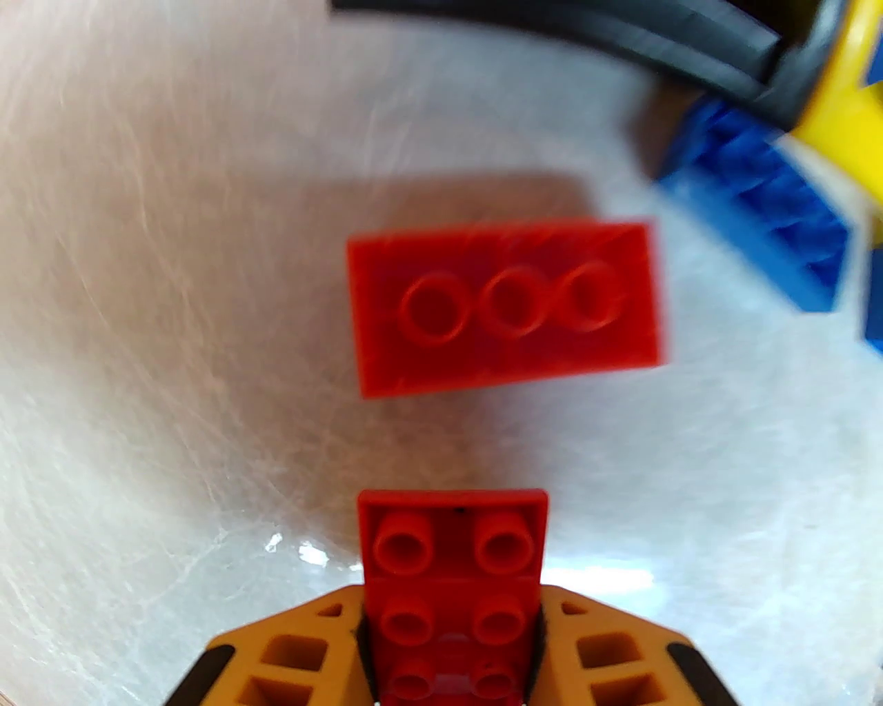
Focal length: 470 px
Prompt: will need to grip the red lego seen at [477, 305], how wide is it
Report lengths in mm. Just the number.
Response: 31

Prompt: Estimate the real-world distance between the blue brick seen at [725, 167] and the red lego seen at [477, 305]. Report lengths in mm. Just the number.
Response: 74

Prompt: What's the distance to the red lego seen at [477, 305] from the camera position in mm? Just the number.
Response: 92

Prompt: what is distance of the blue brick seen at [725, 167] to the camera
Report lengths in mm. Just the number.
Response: 89

